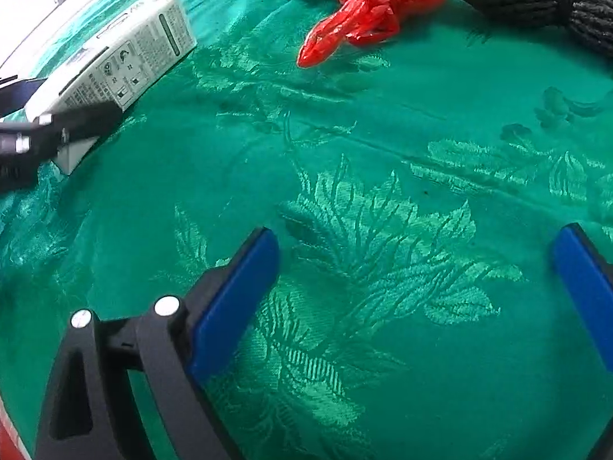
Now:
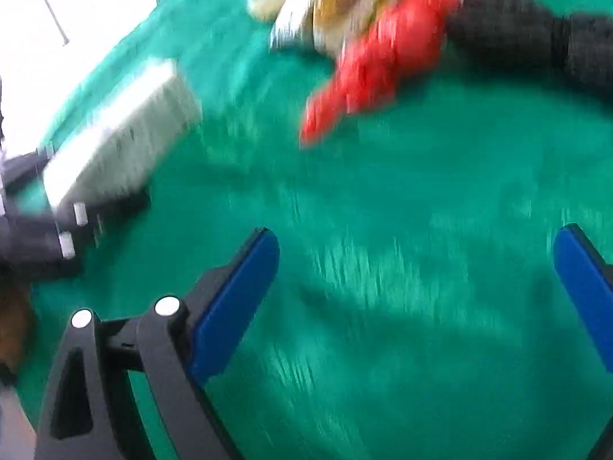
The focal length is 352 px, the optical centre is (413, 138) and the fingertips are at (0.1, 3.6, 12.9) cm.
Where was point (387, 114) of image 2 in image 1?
[388, 51]
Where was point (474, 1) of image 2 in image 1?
out of view
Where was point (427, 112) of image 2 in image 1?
[428, 53]
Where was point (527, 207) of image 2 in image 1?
[529, 146]
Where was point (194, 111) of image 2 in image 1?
[189, 40]
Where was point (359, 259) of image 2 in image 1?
[353, 189]
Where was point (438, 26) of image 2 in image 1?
out of view
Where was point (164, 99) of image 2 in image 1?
[159, 24]
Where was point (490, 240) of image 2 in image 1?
[491, 176]
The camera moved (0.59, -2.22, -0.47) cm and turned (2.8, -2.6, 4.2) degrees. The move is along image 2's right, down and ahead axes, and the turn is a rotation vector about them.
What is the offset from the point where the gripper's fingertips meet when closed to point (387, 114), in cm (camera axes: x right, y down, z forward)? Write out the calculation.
Same point in image 1: (388, 51)
Lens distortion: small
Corrected for the turn = (388, 51) rotated by (-2.8, 2.6, -4.2) degrees = (399, 71)
Shift in y = 71 - 114 = -43 px
Pixels from centre = 71 - 138 = -67 px
Depth = (focal length * move down - pixels from centre * move ahead) / shift = (352 * (-2.22) - (-67) * (-0.47)) / (-43) = (-781.44 - 31.49) / (-43) = -812.93 / (-43) = 18.9 cm
Right of the camera = (x - centre x) * depth / focal length = (387 - 413) * 18.9 / 352 = -1.4 cm
Down from the camera = (y - centre y) * depth / focal length = (114 - 138) * 18.9 / 352 = -1.3 cm
From the fingertips = (right, down, depth) - fingertips = (-1.4, -1.3, 18.9) - (0.1, 3.6, 12.9) = (-1.5, -4.9, 6.0) cm
Is that point where the fingertips would close? no
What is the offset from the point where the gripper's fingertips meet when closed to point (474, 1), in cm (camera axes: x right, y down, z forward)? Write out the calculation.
Same point in image 1: out of view, so can't triangulate
Depth: about 17.9 cm
Right of the camera: about 3.3 cm
Down from the camera: about -7.5 cm
From the fingertips = (right, down, depth) - fingertips = (3.3, -7.5, 17.9) - (0.1, 3.6, 12.9) = (3.2, -11.1, 5.0) cm
Is that point where the fingertips would close? no
